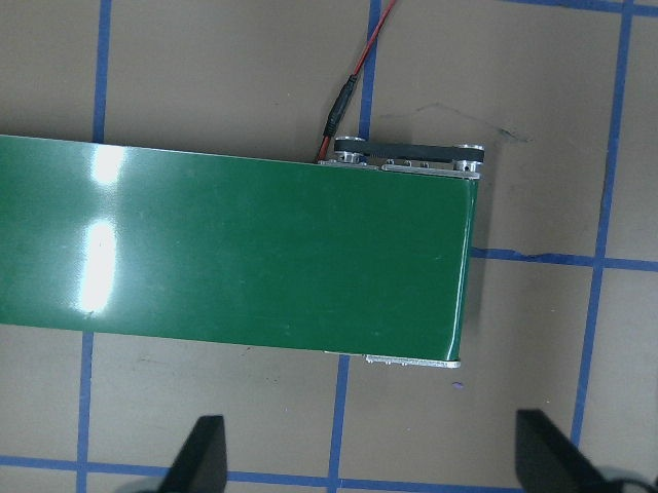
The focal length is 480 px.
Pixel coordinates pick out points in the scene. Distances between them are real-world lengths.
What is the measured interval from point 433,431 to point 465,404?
0.042 meters

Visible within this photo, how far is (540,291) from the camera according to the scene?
0.461 m

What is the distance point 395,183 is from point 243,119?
15.7cm

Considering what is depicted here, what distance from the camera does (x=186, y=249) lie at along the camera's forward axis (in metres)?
0.386

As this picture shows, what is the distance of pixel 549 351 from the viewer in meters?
0.467

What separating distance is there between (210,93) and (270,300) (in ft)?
0.650

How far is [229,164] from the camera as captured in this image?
1.243 feet

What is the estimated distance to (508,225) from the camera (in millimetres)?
454

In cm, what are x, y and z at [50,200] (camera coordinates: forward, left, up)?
(37.8, 22.5, 3.6)

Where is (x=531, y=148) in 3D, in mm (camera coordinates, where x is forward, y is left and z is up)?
(448, -187, 92)

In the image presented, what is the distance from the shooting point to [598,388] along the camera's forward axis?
472 millimetres

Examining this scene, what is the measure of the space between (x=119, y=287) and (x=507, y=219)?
35.1 centimetres

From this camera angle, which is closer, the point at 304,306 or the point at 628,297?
the point at 304,306

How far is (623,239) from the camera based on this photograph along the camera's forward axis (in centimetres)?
46.0

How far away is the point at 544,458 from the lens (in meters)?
0.125

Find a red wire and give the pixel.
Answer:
[370,44]

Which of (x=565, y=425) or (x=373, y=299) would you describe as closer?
(x=373, y=299)
